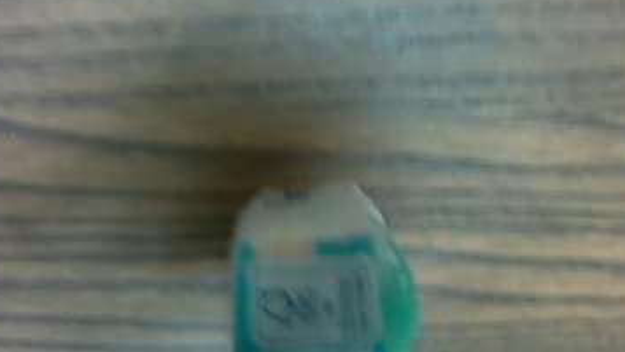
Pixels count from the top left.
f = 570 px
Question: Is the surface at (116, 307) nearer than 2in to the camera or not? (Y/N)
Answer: N

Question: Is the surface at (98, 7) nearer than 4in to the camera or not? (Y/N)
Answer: N

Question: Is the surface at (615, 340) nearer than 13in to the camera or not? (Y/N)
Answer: Y

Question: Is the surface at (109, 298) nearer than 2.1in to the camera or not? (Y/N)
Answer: N

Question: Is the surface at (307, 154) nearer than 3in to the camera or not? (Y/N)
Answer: N

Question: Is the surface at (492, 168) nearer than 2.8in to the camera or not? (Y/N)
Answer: N

